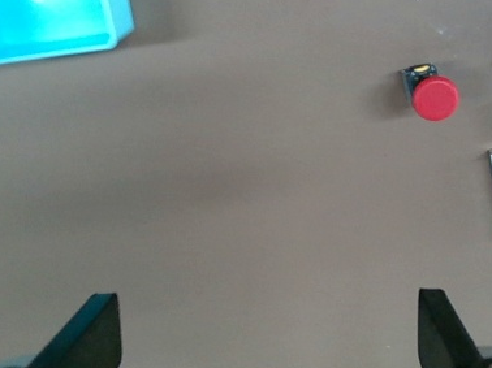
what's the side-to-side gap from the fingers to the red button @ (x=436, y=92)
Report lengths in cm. 12.2 cm to the right.
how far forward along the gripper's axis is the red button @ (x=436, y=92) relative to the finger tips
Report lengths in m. Around 0.266 m.
